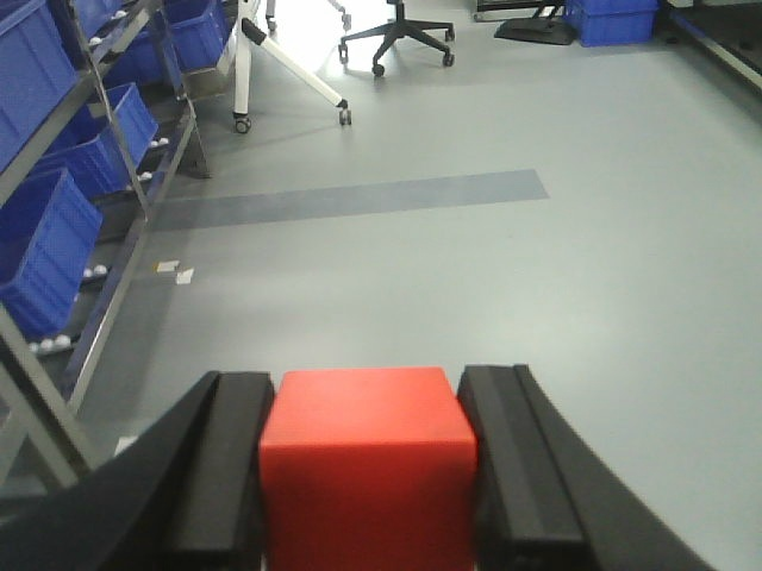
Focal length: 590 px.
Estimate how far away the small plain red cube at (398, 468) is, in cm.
9.6
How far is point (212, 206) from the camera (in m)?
2.042
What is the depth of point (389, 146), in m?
2.282
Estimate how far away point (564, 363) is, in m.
1.402
